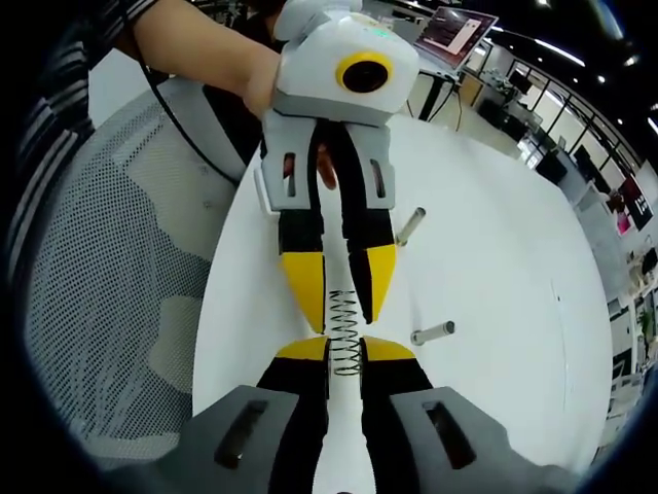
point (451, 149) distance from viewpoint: 43 cm.
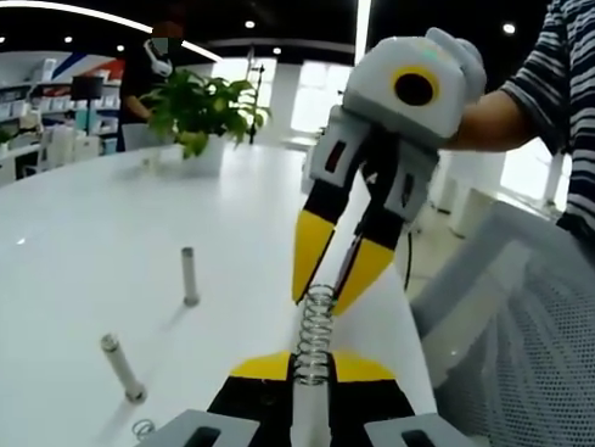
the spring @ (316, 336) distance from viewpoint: 12 cm.
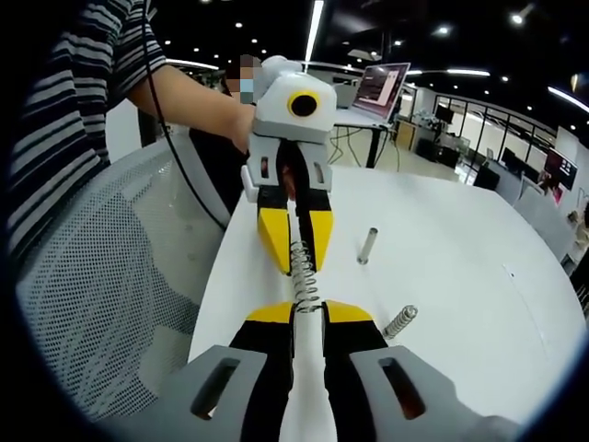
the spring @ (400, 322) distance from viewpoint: 16 cm.
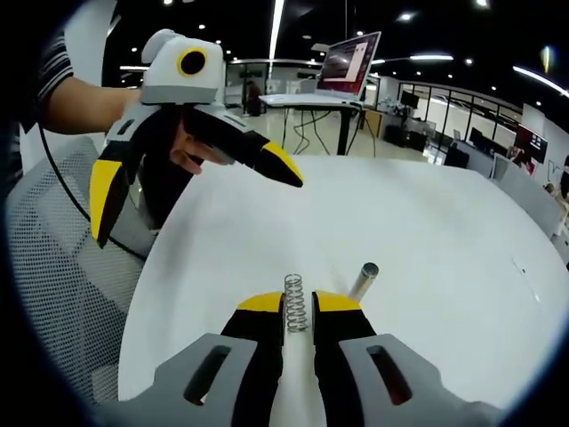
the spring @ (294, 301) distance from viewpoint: 14 cm.
